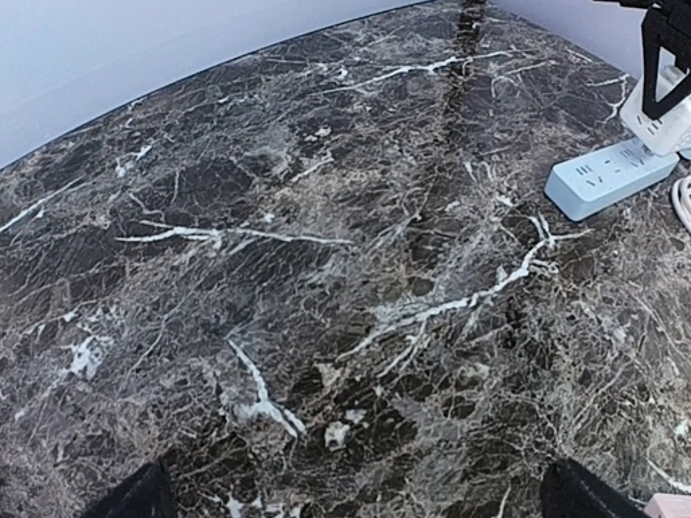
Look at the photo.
**Question:** I wonder if the surface at x=452, y=443 is further away from the camera than the surface at x=59, y=267.
Options: No | Yes
**Answer:** No

**Question:** Check: the surface at x=269, y=295 nearer than 10 cm to camera?
Options: No | Yes
**Answer:** No

**Question:** How far from the camera would you say the cube at x=667, y=120 is?
Options: 29.6 cm | 103.2 cm | 55.2 cm | 192.9 cm
**Answer:** 29.6 cm

**Question:** What is the direct line distance between the cube at x=667, y=120 and the surface at x=59, y=267?
Options: 47.7 cm | 13.3 cm | 90.6 cm | 25.1 cm
**Answer:** 47.7 cm

**Question:** Let me know the depth of the surface at x=269, y=240.
Options: 19.3 cm | 31.3 cm
**Answer:** 31.3 cm

**Question:** Report the depth value at the surface at x=561, y=226.
Options: 3.4 cm | 15.7 cm | 7.4 cm | 33.7 cm
**Answer:** 33.7 cm

